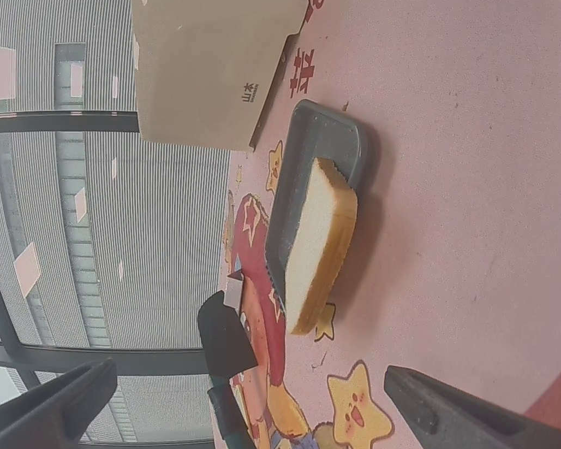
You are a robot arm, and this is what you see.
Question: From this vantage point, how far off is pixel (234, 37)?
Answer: ~24.0 cm

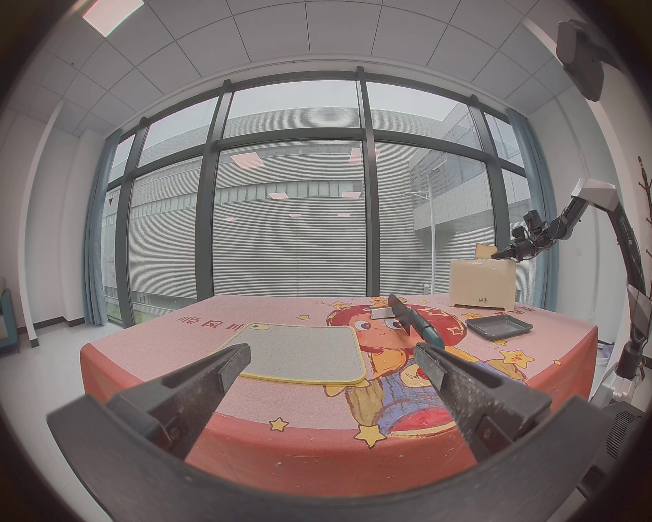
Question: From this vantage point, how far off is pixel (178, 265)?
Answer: ~147.9 cm

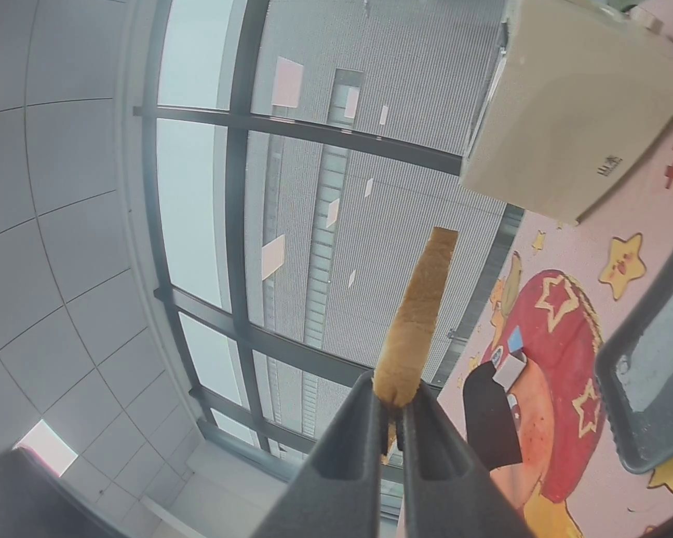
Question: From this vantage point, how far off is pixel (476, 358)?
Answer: ~50.8 cm

